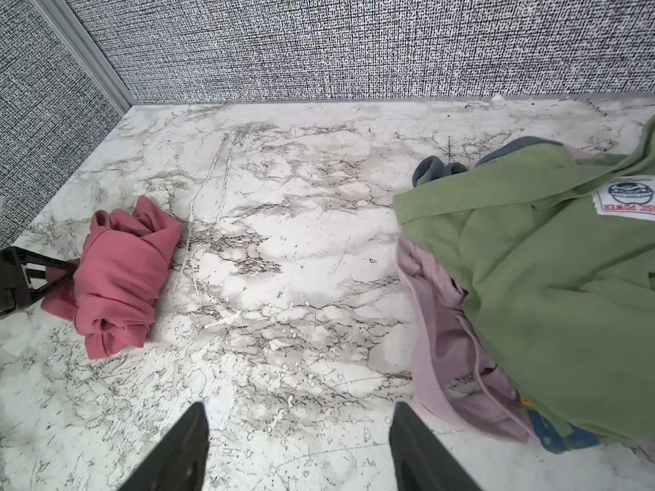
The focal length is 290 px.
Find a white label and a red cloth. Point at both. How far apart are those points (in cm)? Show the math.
White label: at (635, 197), depth ~ 20.5 cm
Red cloth: at (110, 294), depth ~ 34.3 cm
Offset in the image plane ~ 46.2 cm
Depth offset = 34.3 - 20.5 = 13.8 cm
Straight-line distance = sqrt(offset in the image plane**2 + depth offset**2) = sqrt(46.2**2 + 13.8**2) = 48.2 cm
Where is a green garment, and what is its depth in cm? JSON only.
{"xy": [600, 299], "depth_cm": 17.3}
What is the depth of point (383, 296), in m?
0.32
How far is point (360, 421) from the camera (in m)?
0.27
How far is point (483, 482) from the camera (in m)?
0.23
